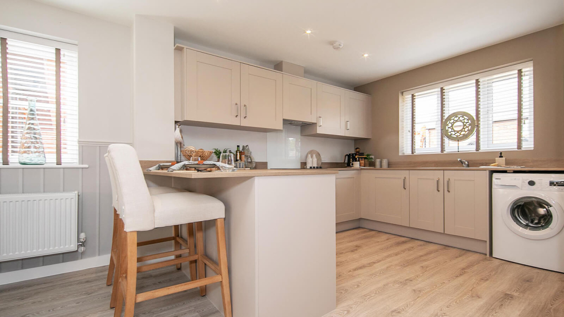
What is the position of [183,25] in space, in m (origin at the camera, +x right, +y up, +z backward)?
(-0.99, 1.34, -2.75)

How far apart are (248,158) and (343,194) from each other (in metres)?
1.42

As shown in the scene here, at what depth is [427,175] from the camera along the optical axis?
3.33m

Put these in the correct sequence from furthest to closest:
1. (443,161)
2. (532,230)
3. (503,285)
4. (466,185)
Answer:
(443,161)
(466,185)
(532,230)
(503,285)

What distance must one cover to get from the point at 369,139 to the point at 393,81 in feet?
3.26

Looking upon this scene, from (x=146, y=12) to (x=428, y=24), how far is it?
2.72 m

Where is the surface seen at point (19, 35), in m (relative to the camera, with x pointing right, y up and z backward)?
(-2.25, 1.06, -2.35)

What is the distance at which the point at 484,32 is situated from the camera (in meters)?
2.94

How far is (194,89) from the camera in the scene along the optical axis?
280 centimetres

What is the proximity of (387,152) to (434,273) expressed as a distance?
234 centimetres

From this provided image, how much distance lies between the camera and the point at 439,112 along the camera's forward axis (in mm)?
3877

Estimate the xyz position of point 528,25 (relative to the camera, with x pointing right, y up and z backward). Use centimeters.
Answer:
(252, 136, -280)

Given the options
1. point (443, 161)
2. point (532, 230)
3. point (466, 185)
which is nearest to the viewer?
point (532, 230)

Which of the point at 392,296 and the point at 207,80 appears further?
the point at 207,80

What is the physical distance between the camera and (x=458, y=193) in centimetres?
304

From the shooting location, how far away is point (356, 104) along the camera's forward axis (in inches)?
176

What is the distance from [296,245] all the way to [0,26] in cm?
294

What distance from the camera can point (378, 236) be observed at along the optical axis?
3.62m

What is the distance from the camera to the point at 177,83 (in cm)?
281

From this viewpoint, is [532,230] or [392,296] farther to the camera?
[532,230]

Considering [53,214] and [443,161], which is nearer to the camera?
[53,214]

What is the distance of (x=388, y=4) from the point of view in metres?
2.41

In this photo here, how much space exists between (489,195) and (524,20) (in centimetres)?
176
